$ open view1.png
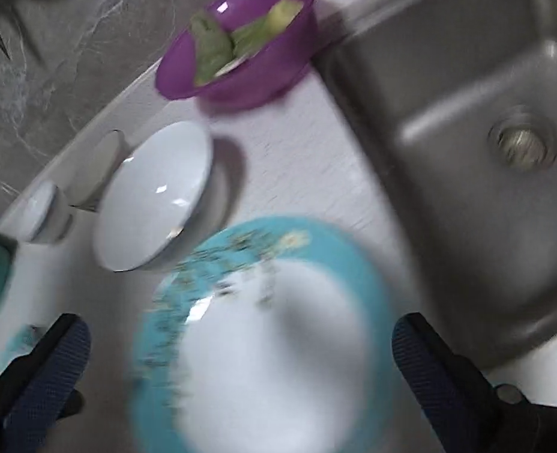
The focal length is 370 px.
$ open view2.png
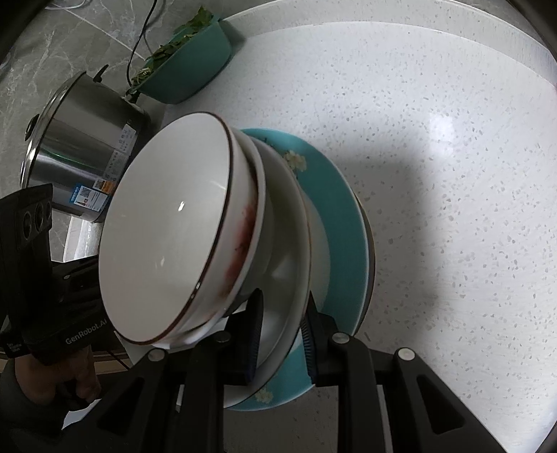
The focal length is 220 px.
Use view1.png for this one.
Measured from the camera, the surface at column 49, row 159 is 534 mm away.
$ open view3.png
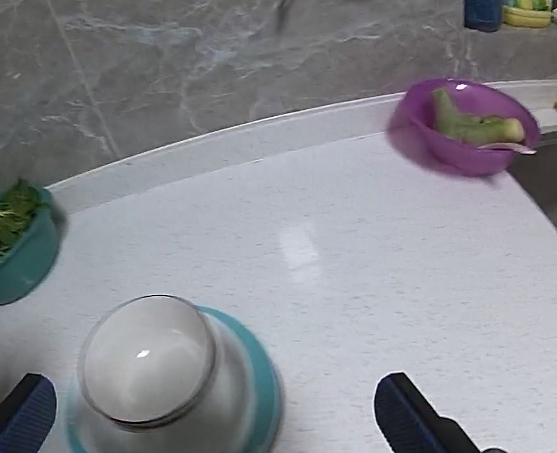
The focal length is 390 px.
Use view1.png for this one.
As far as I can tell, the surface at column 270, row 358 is 240 mm from the camera.
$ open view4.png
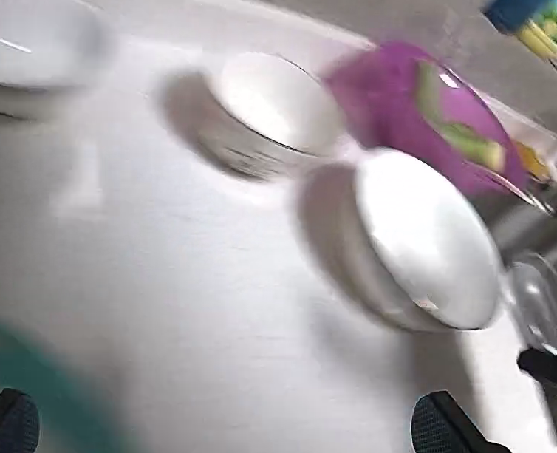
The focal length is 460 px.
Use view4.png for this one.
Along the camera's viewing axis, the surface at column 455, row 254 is 386 mm out.
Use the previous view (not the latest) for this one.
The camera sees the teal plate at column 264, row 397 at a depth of 314 mm.
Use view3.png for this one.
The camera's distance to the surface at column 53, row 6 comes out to 363 mm.
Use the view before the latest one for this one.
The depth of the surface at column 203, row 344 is 274 mm.
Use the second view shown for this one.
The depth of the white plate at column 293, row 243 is 95 mm.
